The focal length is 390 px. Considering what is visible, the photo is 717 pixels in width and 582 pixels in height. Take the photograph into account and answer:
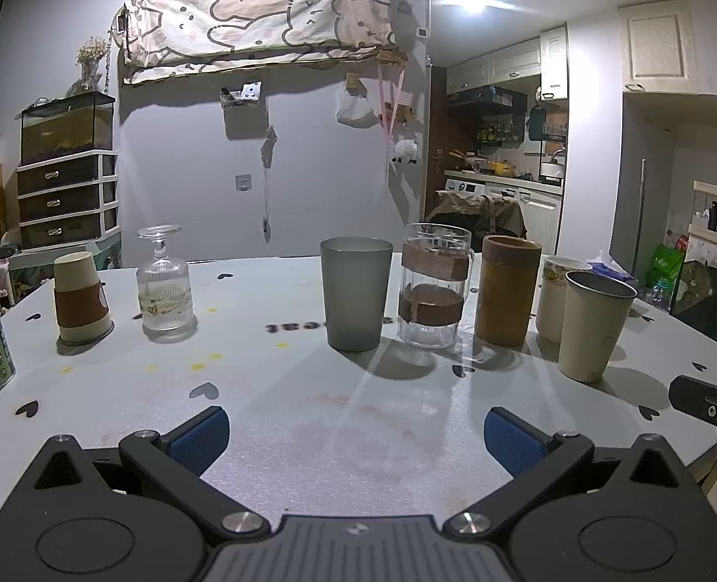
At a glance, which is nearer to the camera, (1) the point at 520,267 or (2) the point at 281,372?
(2) the point at 281,372

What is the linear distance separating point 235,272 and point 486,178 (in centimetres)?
256.2

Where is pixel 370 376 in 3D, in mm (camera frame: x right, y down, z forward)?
(12, 81, 364)

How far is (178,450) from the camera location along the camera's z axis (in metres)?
0.098

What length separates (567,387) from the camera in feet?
1.140

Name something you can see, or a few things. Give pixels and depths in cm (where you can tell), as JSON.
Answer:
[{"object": "stemmed glass", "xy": [165, 287]}, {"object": "grey cup", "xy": [355, 294], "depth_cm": 38.8}, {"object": "brown cylinder cup", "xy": [506, 290], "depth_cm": 41.8}, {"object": "pale metal cup", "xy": [593, 325], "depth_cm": 33.0}, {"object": "white mug", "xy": [557, 294]}, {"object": "table", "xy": [358, 408], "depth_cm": 31.5}]

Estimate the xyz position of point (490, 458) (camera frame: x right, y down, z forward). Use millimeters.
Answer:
(98, 122, 255)

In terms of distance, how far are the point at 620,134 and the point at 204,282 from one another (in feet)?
6.333

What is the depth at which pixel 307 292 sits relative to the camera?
0.585m

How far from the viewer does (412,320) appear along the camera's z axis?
0.423 metres

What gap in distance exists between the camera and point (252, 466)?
24.0 centimetres

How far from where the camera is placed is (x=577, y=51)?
161.4cm

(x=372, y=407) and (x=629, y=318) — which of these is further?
(x=629, y=318)

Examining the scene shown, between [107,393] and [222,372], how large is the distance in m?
0.121

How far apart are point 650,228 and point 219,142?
209.3 cm

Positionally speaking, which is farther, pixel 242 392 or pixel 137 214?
pixel 137 214

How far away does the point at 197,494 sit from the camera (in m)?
0.065

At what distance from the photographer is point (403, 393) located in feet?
1.115
